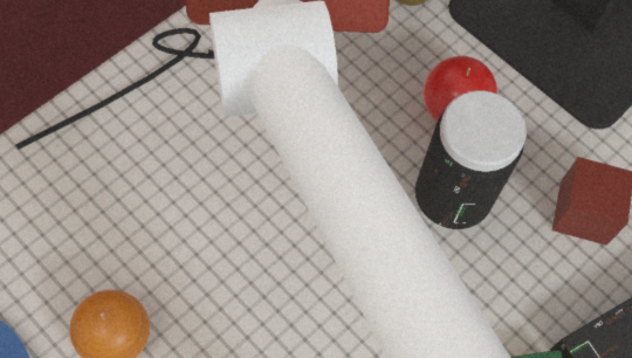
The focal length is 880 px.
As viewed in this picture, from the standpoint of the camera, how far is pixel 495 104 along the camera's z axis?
2.429 feet

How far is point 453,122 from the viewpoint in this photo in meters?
0.731

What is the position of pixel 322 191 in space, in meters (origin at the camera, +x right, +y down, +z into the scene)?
(0.003, 0.006, 0.429)

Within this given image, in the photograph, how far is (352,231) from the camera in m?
0.406

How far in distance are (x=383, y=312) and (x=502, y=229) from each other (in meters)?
0.486

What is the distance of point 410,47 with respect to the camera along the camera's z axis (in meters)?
0.928

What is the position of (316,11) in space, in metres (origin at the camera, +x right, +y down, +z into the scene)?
(0.000, -0.096, 0.509)

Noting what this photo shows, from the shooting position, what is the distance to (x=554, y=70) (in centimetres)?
91.2

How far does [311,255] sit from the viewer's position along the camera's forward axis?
32.32 inches

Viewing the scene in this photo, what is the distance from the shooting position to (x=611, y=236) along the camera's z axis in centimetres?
82.2

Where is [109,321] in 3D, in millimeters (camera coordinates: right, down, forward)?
(-169, 117, 722)

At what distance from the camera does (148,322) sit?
0.748 meters

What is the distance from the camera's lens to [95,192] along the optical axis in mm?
838
